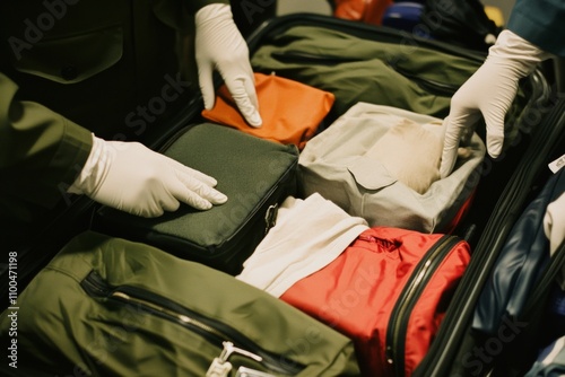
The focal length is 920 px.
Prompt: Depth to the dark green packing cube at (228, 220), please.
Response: Close to 44.4 inches.

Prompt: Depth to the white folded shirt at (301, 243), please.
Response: Close to 44.9 inches.

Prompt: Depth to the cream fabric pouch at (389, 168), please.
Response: Close to 48.5 inches.

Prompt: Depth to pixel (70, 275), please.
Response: Close to 42.4 inches.

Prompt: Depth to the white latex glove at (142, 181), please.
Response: Close to 43.6 inches.

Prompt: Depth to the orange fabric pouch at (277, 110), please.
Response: Close to 53.1 inches.

